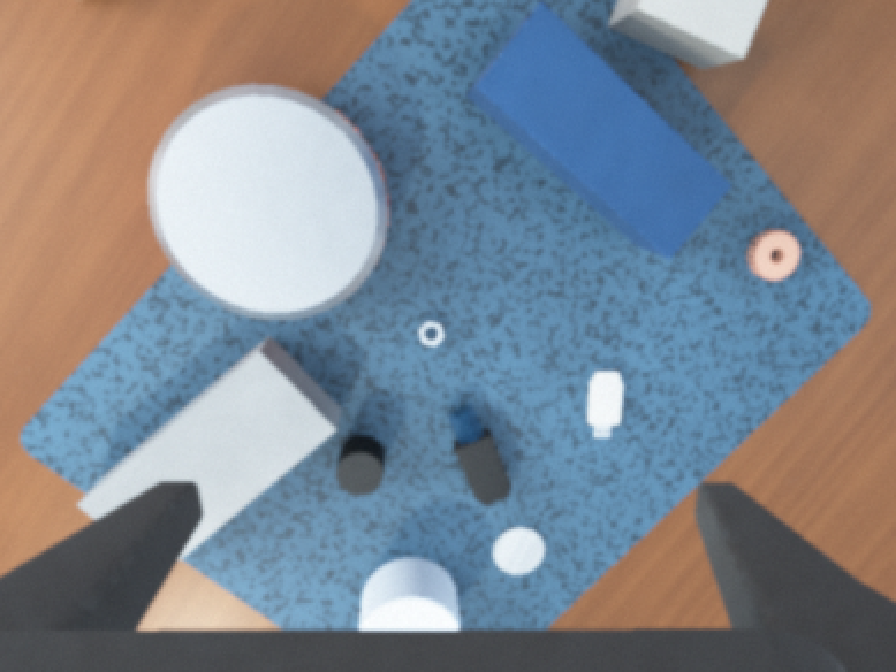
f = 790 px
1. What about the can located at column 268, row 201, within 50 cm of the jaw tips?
yes
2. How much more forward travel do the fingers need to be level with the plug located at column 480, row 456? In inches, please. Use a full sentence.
Looking down the gripper's axis, the fingertips are behind the plug located at column 480, row 456 by 8.2 in.
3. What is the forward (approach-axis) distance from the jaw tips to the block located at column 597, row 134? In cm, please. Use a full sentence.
Counting only the direction the gripper points, the block located at column 597, row 134 is ahead of the jaw tips by 19.7 cm.
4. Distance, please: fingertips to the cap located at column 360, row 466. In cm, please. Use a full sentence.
From the end effector fingertips to the cap located at column 360, row 466 it is 22.6 cm.
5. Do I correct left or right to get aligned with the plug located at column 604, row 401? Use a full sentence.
Compared with the jaws, the plug located at column 604, row 401 is off to the right.
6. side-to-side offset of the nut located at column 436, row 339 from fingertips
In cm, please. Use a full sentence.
Taken left-right from the claw, the nut located at column 436, row 339 is located 2.6 cm to the left.
